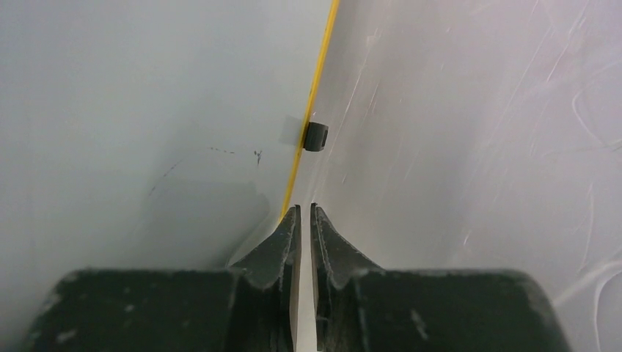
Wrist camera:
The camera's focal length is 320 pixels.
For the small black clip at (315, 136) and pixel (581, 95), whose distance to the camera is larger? The small black clip at (315, 136)
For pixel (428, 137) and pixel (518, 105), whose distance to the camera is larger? Pixel (428, 137)
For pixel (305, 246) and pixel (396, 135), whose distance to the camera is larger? Pixel (396, 135)
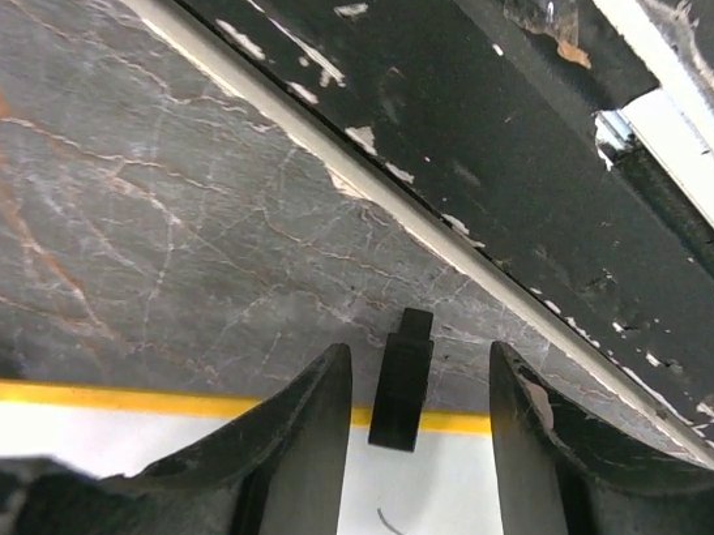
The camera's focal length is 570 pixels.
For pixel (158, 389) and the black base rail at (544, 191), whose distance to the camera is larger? Pixel (158, 389)
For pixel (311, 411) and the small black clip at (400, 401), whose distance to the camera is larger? The small black clip at (400, 401)
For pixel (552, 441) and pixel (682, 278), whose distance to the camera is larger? Pixel (682, 278)
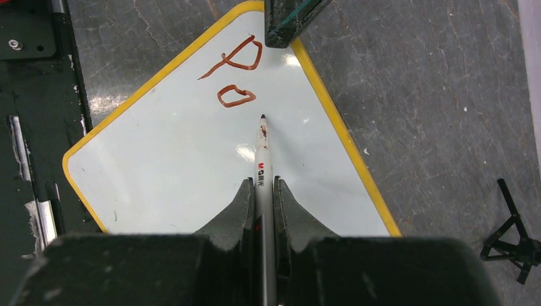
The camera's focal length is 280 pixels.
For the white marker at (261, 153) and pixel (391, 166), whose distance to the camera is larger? Pixel (391, 166)
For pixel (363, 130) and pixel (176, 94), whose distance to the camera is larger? Pixel (363, 130)
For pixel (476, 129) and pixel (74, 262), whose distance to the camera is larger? Pixel (476, 129)
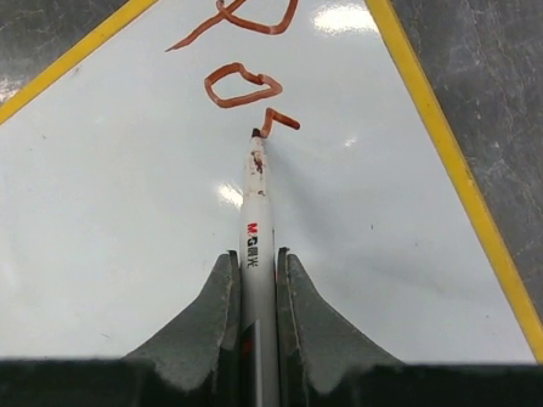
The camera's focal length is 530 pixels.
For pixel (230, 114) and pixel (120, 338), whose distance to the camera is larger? Pixel (120, 338)
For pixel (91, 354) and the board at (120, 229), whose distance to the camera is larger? Pixel (91, 354)
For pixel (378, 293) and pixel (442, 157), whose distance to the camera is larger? Pixel (378, 293)
